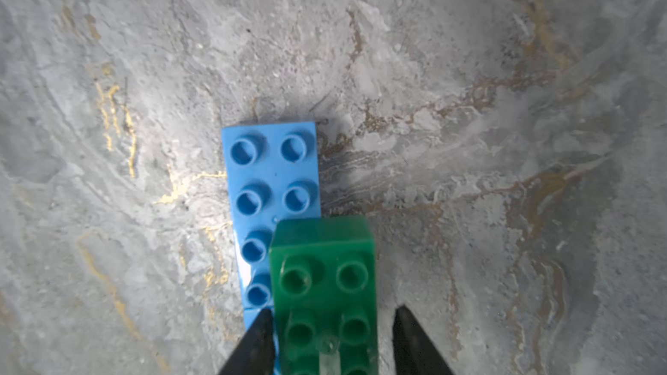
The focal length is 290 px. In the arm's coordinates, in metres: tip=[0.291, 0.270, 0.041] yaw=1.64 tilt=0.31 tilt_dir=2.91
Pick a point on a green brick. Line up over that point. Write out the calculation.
Green brick: at (322, 251)
Where the gripper would land: (339, 326)
Offset right in the image ≈ -0.006 m
Offset up in the image ≈ 0.027 m
Image right, in the arm's axes = (cos(yaw), sin(yaw)) = (cos(1.64), sin(1.64)) = (-0.069, 0.998)
Image up, in the arm's axes = (-sin(yaw), cos(yaw)) = (-0.998, -0.069)
Move = offset right * image right + offset up * image up = -0.006 * (-0.069, 0.998) + 0.027 * (-0.998, -0.069) = (-0.027, -0.008) m
Goal = tip + move = (0.291, 0.270) + (-0.027, -0.008) = (0.264, 0.262) m
Length of the move = sqrt((-0.027)^2 + (-0.008)^2) = 0.028 m
Lined up already (within 0.02 m)? 0.028 >= 0.02, so no
